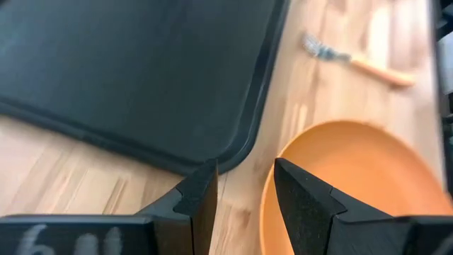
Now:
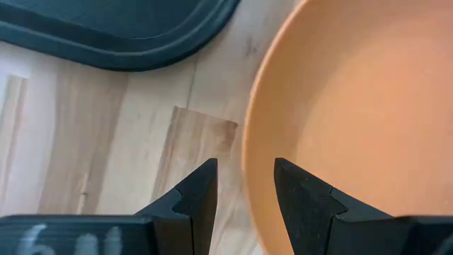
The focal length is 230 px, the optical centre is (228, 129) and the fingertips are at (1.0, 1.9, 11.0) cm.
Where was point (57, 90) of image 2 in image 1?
[145, 187]
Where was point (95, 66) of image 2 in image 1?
[171, 171]
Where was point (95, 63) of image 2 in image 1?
[171, 170]
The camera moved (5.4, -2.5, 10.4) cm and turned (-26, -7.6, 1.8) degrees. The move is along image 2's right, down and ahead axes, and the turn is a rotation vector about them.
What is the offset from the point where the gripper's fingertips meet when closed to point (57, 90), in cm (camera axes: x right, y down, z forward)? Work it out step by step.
In image 1: (145, 187)
Lens distortion: small
Corrected for the turn = (145, 187) rotated by (26, 7.6, -1.8) degrees = (179, 82)
Shift in x = 179 - 57 = 122 px
Pixels from centre = 179 - 228 = -49 px
Depth = (focal length * move right - pixels from centre * move ahead) / shift = (230 * 5.4 - (-49) * 10.4) / 122 = (1242 - (-509.6)) / 122 = 1751.6 / 122 = 14.4 cm
Right of the camera = (x - centre x) * depth / focal length = (57 - 228) * 14.4 / 230 = -10.7 cm
Down from the camera = (y - centre y) * depth / focal length = (90 - 129) * 14.4 / 230 = -2.4 cm
From the fingertips = (right, down, depth) - fingertips = (-10.7, -2.4, 14.4) - (1.0, 1.9, 11.0) = (-11.7, -4.3, 3.4) cm
If I closed now, would that point be between the fingertips? no
